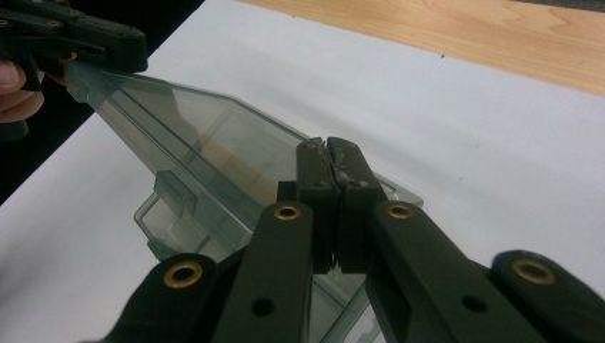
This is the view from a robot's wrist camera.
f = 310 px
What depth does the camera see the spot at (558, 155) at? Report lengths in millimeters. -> 207 mm or so.
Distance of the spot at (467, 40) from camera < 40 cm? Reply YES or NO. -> YES
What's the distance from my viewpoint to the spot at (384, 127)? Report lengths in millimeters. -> The camera is 268 mm from the spot at (384, 127).
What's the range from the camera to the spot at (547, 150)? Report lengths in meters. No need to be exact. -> Close to 0.21 m.
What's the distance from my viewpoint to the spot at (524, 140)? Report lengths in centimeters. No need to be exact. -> Somewhere near 22 cm.
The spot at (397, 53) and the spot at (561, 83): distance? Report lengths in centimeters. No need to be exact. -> Estimated: 14 cm.
